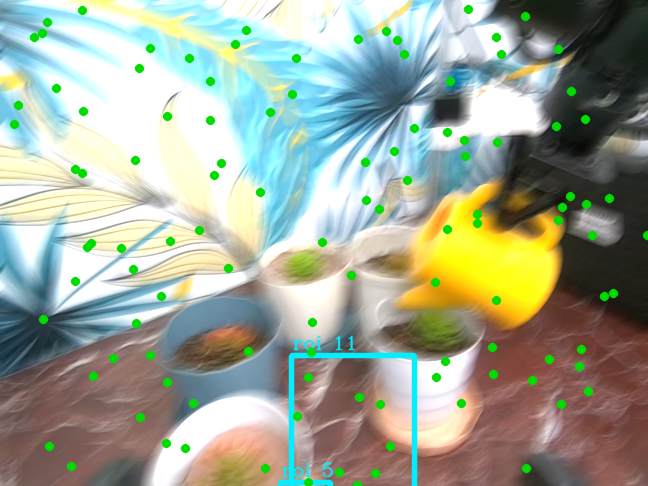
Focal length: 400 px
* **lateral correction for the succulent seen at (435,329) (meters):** right by 0.127
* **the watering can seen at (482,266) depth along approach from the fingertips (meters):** 0.276
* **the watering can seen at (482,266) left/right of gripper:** right
